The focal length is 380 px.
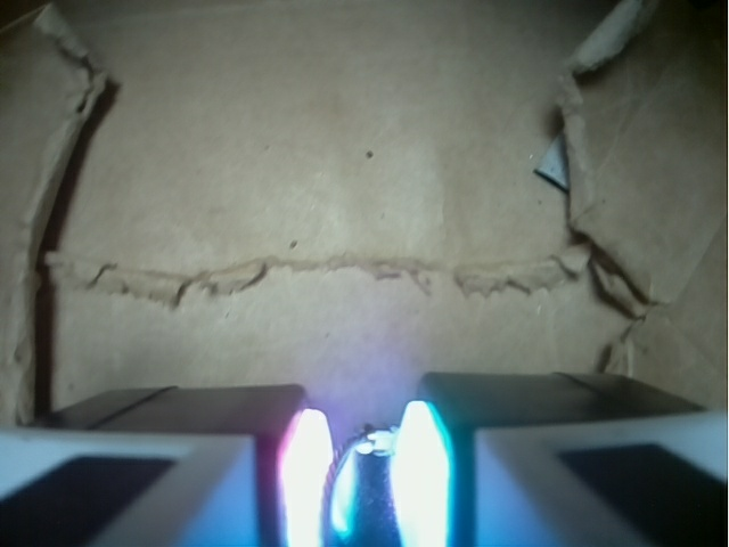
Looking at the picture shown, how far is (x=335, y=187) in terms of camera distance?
0.08 m

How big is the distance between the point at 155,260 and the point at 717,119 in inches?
5.00

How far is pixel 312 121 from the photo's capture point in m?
0.08

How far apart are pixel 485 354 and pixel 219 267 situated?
2.09 inches

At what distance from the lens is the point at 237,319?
2.78 inches

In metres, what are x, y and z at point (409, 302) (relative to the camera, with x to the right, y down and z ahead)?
(0.012, 0.004, 0.072)

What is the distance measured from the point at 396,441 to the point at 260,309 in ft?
0.12

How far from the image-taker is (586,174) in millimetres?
70

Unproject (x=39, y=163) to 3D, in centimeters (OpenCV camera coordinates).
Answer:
(-6.3, -2.3, 7.1)

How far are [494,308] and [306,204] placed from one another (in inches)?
1.64

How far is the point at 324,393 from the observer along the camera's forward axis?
6.9 centimetres

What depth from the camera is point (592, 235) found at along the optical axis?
72 millimetres

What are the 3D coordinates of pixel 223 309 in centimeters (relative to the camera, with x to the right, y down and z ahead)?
(-2.3, 0.6, 7.1)

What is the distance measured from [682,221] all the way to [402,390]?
68 mm

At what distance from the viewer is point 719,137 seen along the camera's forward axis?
0.07m

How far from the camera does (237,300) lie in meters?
0.07

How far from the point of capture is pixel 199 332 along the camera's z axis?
0.07 m

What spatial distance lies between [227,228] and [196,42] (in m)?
0.04
